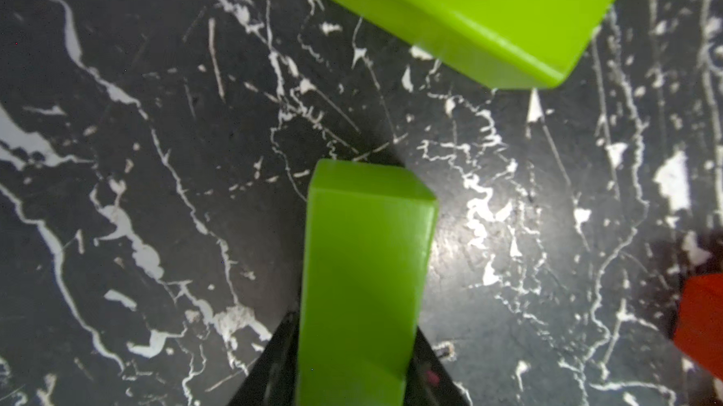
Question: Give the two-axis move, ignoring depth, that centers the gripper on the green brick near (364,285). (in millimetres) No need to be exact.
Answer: Right: 3 mm / up: 34 mm.

